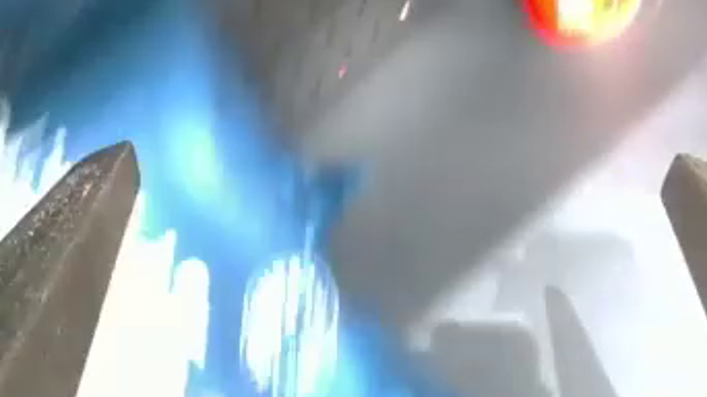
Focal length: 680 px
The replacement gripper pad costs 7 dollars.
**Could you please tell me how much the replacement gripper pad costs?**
7 dollars

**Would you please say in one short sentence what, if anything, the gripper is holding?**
The gripper does not appear to be holding anything.

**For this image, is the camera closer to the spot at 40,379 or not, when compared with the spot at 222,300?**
yes

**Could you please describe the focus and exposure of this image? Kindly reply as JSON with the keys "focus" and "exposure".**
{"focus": "blurry", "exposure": "overexposed in places"}

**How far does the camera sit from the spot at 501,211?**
It's about 14.0 inches away.

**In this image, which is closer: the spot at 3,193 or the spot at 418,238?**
The spot at 3,193 is closer to the camera.

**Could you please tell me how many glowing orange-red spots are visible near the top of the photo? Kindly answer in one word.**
One

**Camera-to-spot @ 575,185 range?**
13.7 inches from the camera.

